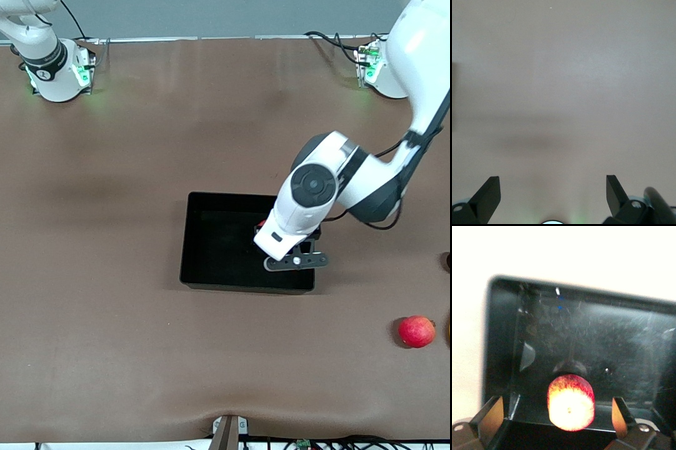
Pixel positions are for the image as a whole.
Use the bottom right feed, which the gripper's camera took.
**Quick one: fingertip distance to the apple near (570, 401)? Reply in plain English.**
80 millimetres.

